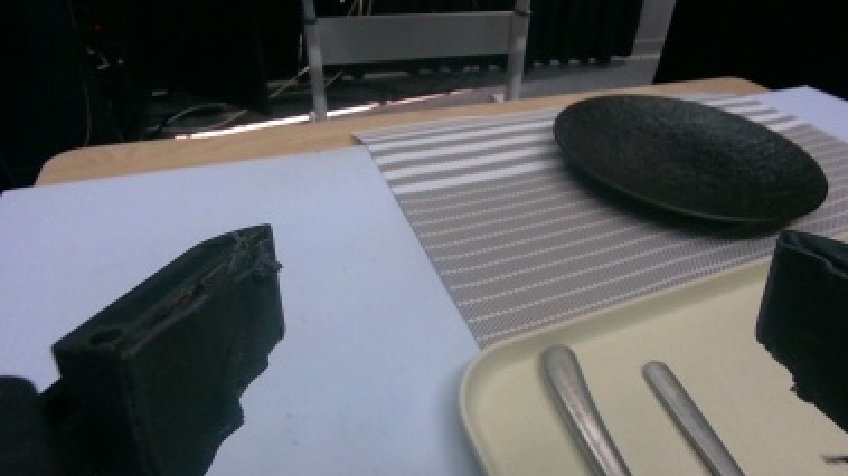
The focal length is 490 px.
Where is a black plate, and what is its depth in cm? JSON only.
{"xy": [681, 155], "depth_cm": 40.7}
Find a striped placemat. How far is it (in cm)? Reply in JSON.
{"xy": [544, 253], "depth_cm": 30.2}
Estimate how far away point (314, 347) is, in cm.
23.3
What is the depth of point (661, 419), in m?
0.212
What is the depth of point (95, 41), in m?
1.496
